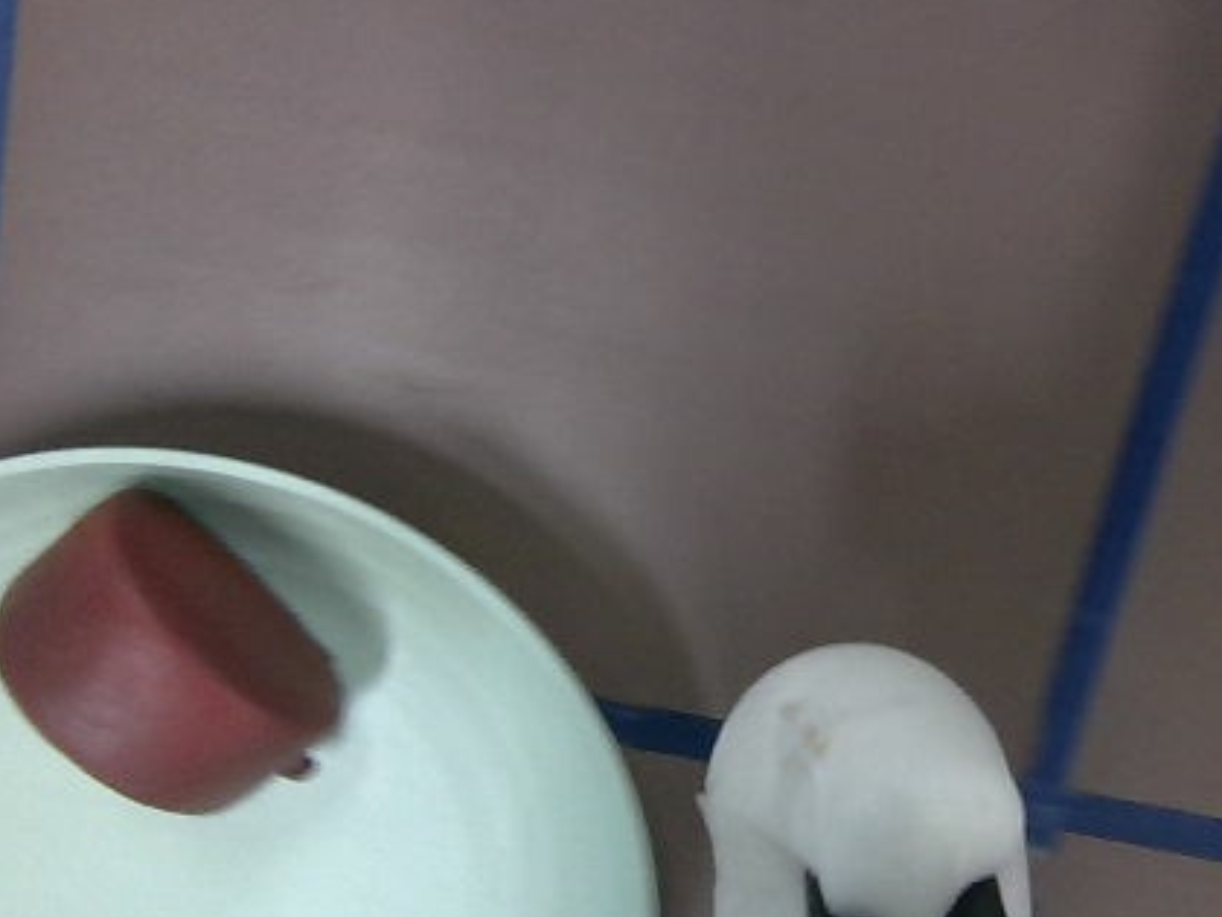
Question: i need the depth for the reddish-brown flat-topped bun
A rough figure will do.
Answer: 241 mm.

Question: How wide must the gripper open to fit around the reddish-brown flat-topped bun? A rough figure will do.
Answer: 58 mm, roughly.

